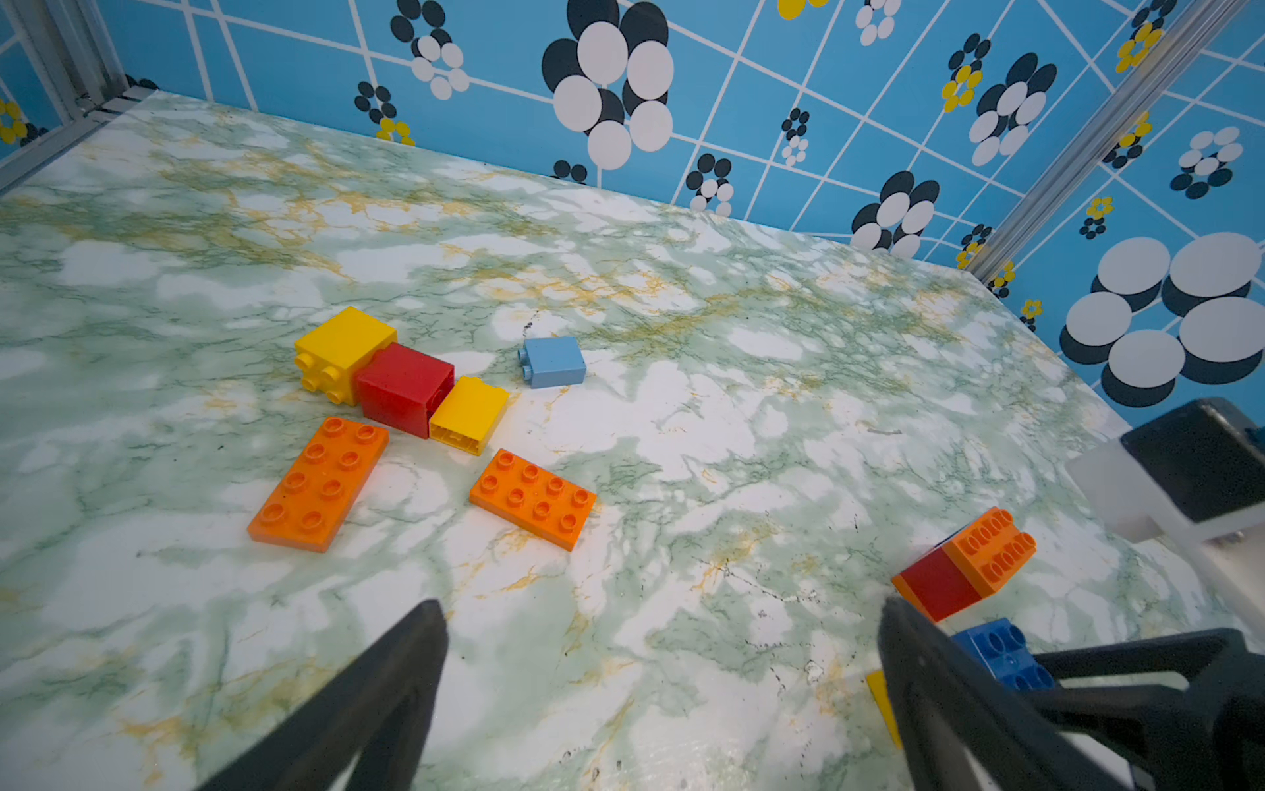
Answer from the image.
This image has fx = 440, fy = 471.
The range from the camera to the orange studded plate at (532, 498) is 10.0 inches.
